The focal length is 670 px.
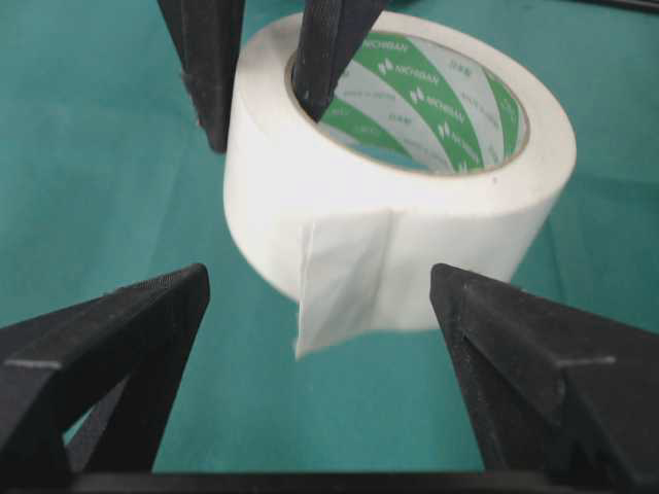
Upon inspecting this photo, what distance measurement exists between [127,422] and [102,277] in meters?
0.308

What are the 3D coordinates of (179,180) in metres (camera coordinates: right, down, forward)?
(-0.103, -0.054, 0.475)

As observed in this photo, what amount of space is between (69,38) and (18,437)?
57.4 cm

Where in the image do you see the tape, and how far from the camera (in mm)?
(396, 206), 127 mm

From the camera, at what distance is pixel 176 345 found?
137 mm

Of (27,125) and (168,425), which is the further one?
(27,125)

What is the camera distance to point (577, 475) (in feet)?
0.275

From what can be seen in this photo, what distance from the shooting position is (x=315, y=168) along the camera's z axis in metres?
0.126

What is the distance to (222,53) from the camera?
139mm

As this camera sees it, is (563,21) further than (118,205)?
Yes

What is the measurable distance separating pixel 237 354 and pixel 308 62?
268 mm

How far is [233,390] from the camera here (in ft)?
1.211

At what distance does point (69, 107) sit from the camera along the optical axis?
0.518 metres

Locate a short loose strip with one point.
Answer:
(345,283)

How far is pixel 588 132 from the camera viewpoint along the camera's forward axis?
0.562 m

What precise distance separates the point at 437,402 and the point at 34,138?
0.344 metres

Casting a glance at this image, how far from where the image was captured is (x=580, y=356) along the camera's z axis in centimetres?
9.0

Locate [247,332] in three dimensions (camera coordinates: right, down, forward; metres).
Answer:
(-0.045, 0.045, 0.392)
